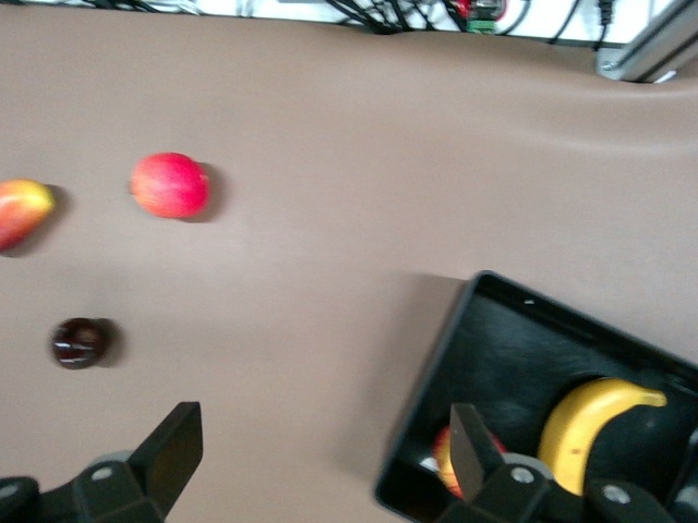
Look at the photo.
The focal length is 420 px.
When shrinking the frame from the right edge only, which survives the crop longest, the apple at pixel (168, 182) or the banana?
Answer: the apple
After the apple and the banana trade places, the apple ends up on which side of where it started in the image, right or left?
Answer: right
Scanning the photo from top to bottom, do you reach the banana after the apple?
Answer: yes
With scissors working down from the picture's top, which of the apple or the banana do they reach first?
Answer: the apple
